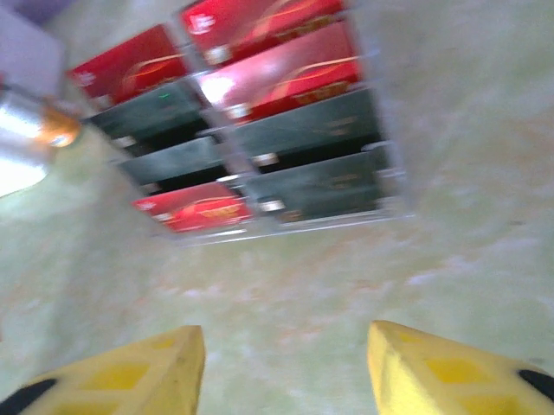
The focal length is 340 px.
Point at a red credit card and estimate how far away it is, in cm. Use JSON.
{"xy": [314, 68], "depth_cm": 17.7}
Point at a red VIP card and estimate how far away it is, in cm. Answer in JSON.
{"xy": [144, 62], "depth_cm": 21.0}
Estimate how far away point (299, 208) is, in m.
0.228
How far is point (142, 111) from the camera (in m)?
0.221
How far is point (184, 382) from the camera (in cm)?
7.8
